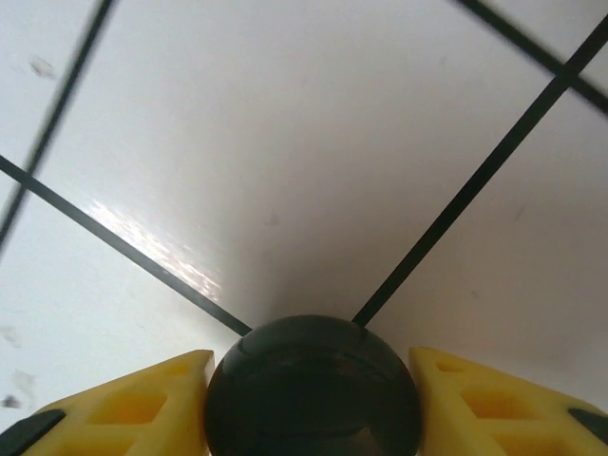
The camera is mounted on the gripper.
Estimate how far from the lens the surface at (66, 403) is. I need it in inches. Somewhere near 2.6 in.
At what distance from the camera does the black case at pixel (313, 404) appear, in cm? 7.3 cm, roughly.
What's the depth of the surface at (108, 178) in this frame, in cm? Approximately 10.3 cm.
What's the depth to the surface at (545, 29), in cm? The camera is 8.2 cm from the surface at (545, 29).
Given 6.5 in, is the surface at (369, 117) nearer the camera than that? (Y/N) Y
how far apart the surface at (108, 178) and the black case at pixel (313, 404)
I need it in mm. Roughly 79 mm.
